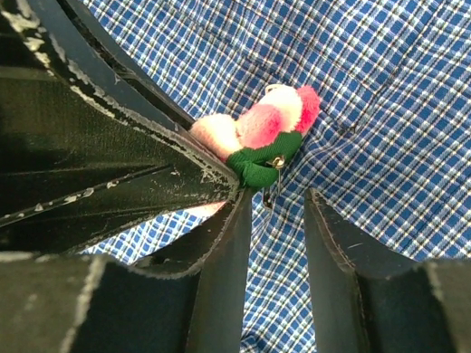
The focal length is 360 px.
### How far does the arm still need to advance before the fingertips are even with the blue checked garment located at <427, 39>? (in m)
0.031 meters.

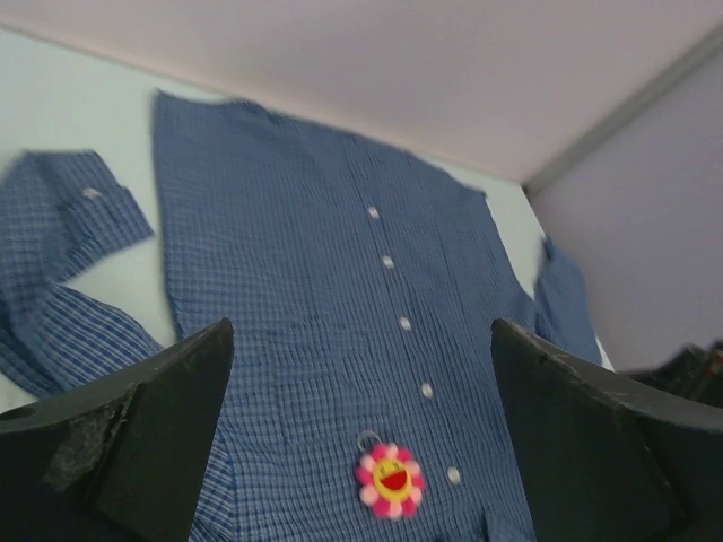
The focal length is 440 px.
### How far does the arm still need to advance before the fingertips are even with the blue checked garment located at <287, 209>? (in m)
0.327 meters.

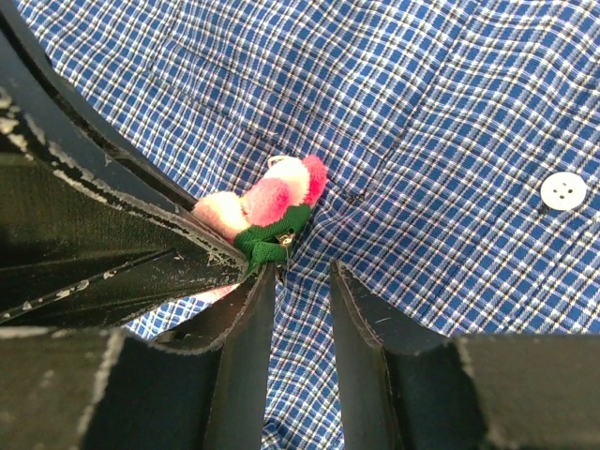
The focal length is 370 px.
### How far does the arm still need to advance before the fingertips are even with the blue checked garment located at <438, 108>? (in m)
0.031 meters.

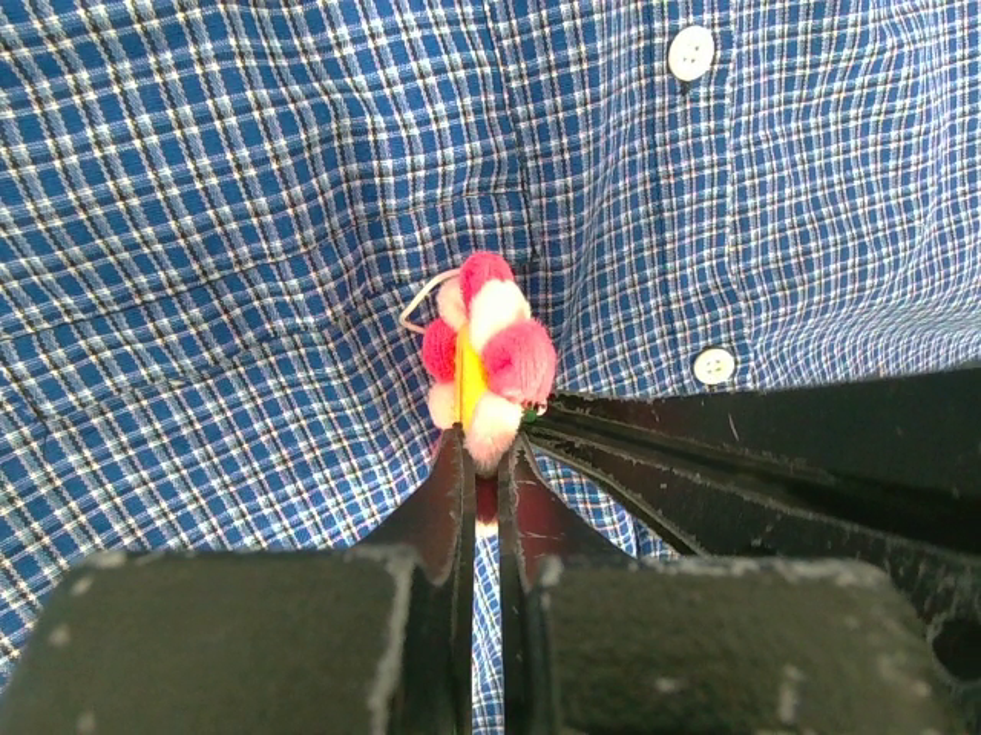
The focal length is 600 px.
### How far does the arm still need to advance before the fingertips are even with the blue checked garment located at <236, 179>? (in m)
0.018 meters.

